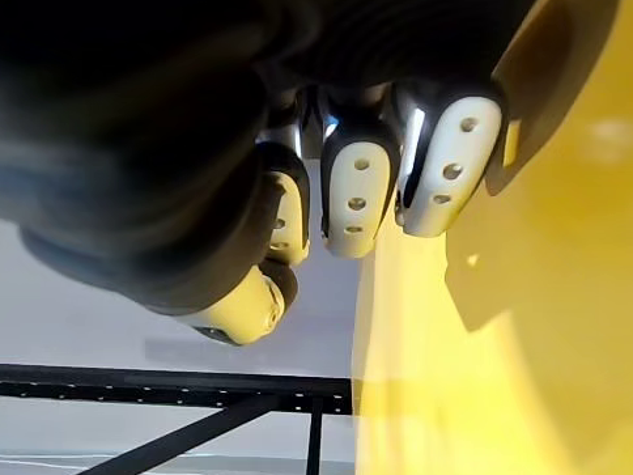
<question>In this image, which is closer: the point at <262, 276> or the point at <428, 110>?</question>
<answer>point at <428, 110></answer>
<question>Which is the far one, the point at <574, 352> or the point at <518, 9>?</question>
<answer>point at <574, 352></answer>
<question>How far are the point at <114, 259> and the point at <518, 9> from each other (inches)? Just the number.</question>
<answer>3.0</answer>
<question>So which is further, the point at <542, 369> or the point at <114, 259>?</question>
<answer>point at <542, 369></answer>
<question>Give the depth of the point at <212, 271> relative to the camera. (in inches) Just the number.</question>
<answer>3.1</answer>
